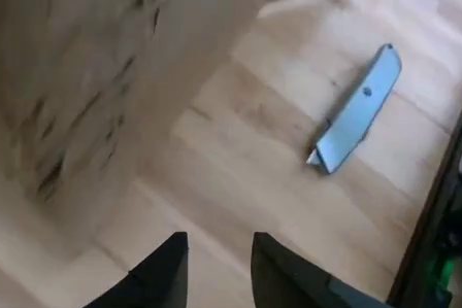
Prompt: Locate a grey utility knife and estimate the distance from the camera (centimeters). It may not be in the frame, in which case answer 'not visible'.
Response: x=357, y=110, 25.7 centimetres

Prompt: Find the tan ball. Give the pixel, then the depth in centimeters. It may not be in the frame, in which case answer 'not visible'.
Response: not visible

